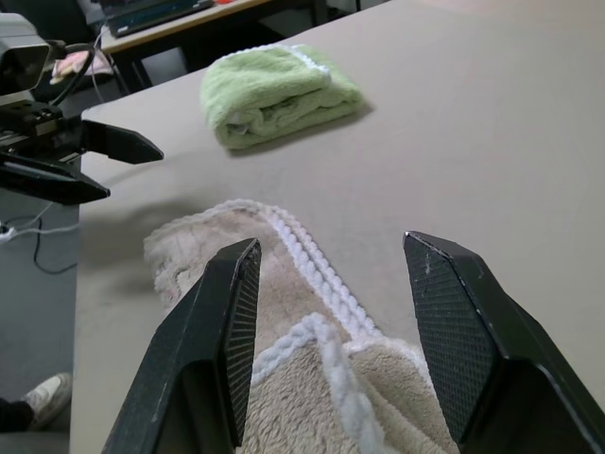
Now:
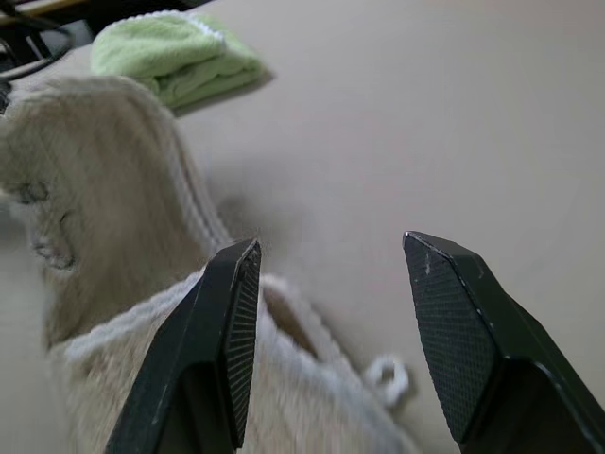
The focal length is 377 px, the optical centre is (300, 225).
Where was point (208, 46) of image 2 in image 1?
[313, 79]
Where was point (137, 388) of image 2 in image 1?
on the gripper
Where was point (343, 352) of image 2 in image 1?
hidden
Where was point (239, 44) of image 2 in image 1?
[341, 77]
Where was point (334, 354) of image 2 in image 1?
hidden
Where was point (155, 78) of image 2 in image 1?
[260, 109]
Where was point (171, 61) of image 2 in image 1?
[277, 94]
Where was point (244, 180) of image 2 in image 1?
[349, 217]
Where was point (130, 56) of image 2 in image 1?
[240, 88]
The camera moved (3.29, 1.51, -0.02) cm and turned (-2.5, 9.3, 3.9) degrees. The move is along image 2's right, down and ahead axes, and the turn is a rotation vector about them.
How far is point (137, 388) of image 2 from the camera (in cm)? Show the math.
Same point in image 1: it moves with the camera, so can't triangulate
Estimated depth: about 5.8 cm
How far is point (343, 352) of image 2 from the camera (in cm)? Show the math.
Same point in image 1: hidden, so can't triangulate
Estimated depth: about 17.8 cm
